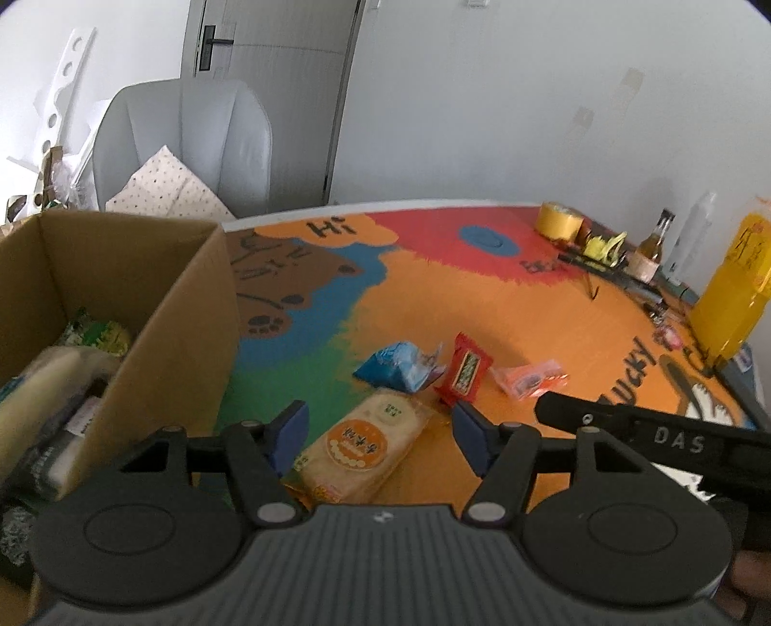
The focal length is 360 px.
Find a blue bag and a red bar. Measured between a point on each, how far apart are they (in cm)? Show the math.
Blue bag: pixel (400, 366), depth ~ 21.8 cm
Red bar: pixel (465, 376), depth ~ 23.9 cm
Difference across the image ~ 4.7 cm
Depth difference = 23.9 - 21.8 = 2.1 cm
Distance = sqrt(difference across the image**2 + depth difference**2) = sqrt(4.7**2 + 2.1**2) = 5.1 cm
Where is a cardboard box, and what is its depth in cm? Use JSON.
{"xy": [159, 308], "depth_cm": 11.2}
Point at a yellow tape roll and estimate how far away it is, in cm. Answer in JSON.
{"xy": [559, 227], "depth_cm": 53.8}
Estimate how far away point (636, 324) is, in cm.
39.3
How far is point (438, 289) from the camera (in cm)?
35.3
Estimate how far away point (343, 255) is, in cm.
37.1
